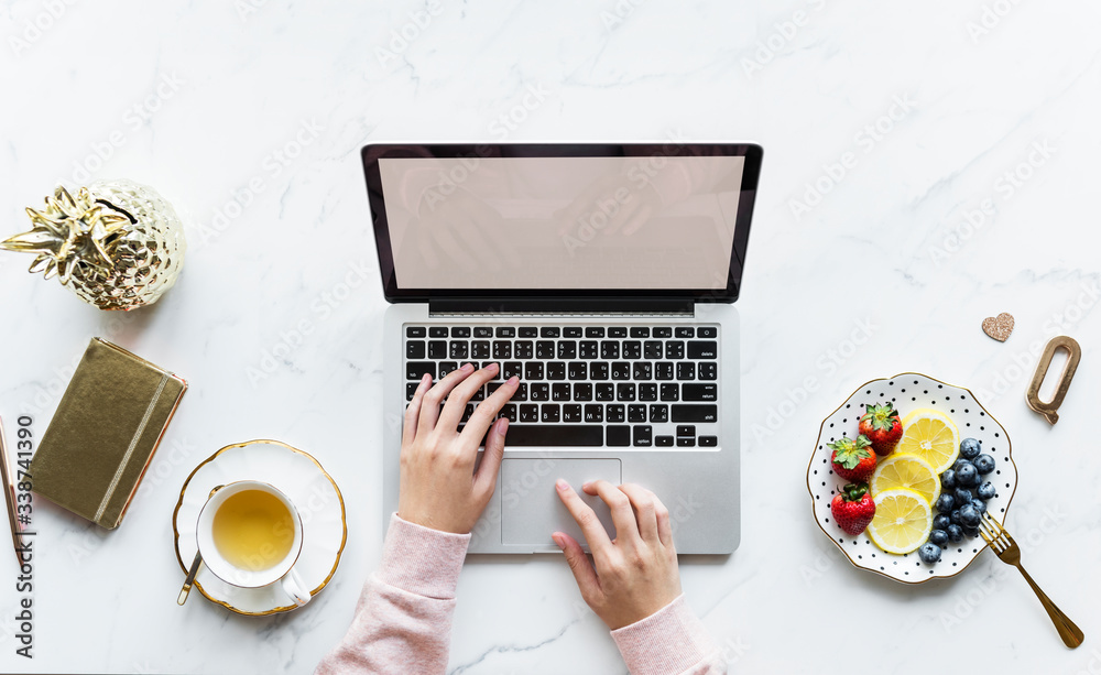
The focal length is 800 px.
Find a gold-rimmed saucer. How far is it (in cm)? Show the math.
Pixel: (908, 401)
Edge pixels: (862, 568), (952, 385)
Size in pixels = √((952 − 862)² + (568 − 385)²) = 204 px
Actual size ≈ 17.7 cm
Depth = focal length × actual size / size in pixels = 800 × 17.7 / 204 = 69.4 cm
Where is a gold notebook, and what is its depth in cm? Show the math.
Pixel: (104, 433)
Edge pixels: (71, 510), (139, 358)
Size in pixels = √((139 − 71)² + (510 − 358)²) = 167 px
Actual size ≈ 14.5 cm
Depth = focal length × actual size / size in pixels = 800 × 14.5 / 167 = 69.5 cm
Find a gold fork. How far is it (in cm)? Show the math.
Pixel: (1014, 559)
Edge pixels: (982, 514), (1078, 644)
Size in pixels = √((1078 − 982)² + (644 − 514)²) = 162 px
Actual size ≈ 14.0 cm
Depth = focal length × actual size / size in pixels = 800 × 14.0 / 162 = 69.1 cm
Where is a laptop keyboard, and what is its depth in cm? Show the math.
Pixel: (586, 380)
Edge pixels: (405, 358), (718, 398)
Size in pixels = √((718 − 405)² + (398 − 358)²) = 316 px
Actual size ≈ 27.0 cm
Depth = focal length × actual size / size in pixels = 800 × 27.0 / 316 = 68.4 cm
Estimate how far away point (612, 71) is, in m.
0.73
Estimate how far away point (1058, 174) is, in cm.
72.8
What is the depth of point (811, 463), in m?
0.69
